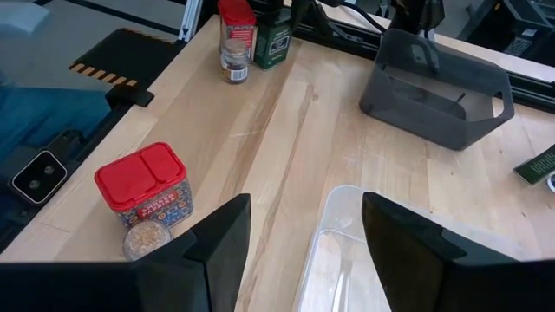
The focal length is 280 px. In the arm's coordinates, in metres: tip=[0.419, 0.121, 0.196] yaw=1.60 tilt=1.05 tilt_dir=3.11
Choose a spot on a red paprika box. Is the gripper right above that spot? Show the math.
Red paprika box: at (143, 185)
Going straight down, the gripper lands at: (265, 310)
Gap right in the picture ≈ -0.110 m
Gap up in the picture ≈ 0.073 m
Picture right, in the arm's axes = (cos(yaw), sin(yaw)) = (cos(1.60), sin(1.60)) = (-0.029, 1.000)
Picture up, in the arm's axes = (-sin(yaw), cos(yaw)) = (-1.000, -0.029)
Move = gap right * picture right + gap up * picture up = -0.110 * (-0.029, 1.000) + 0.073 * (-1.000, -0.029) = (-0.070, -0.112) m
Goal = tip + move = (0.419, 0.121) + (-0.070, -0.112) = (0.349, 0.009) m
Length of the move = sqrt((-0.070)^2 + (-0.112)^2) = 0.132 m
Lined up (within 0.02 m)? 0.132 >= 0.02, so no
